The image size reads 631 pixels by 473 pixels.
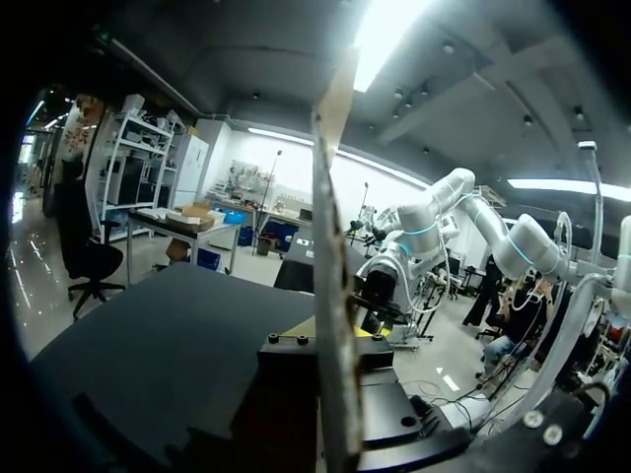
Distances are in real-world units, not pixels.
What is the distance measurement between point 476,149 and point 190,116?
20.286ft

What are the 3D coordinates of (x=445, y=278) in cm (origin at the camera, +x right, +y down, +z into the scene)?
(126.5, 36.5, 190.3)

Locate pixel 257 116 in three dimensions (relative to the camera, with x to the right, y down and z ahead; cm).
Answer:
(-147.7, -280.5, 378.8)

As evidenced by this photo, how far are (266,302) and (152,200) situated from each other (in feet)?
10.496

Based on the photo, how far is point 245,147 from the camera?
431.9cm

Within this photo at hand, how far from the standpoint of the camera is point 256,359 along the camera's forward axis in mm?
373

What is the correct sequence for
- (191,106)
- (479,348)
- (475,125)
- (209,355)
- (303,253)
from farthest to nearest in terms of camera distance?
(191,106), (475,125), (479,348), (303,253), (209,355)

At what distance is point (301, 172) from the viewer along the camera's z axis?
4.607 meters

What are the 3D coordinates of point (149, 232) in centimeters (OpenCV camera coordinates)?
(-289.9, -19.4, 251.8)

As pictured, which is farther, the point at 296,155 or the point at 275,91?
the point at 296,155

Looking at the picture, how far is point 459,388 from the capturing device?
1214 millimetres

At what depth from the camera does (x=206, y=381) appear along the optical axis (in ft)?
0.857

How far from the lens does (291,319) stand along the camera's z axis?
0.575 m

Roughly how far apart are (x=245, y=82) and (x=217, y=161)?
1.904 meters

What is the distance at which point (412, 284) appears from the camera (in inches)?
74.52

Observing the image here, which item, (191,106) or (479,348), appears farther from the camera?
(191,106)

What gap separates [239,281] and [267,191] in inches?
163.71

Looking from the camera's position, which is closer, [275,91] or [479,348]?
[479,348]

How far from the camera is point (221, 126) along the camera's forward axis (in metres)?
3.613

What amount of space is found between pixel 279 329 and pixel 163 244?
314.1 cm

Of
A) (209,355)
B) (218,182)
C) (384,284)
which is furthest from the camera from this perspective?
(218,182)

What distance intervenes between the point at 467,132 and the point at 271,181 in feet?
13.987

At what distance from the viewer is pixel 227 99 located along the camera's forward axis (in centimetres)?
356.5
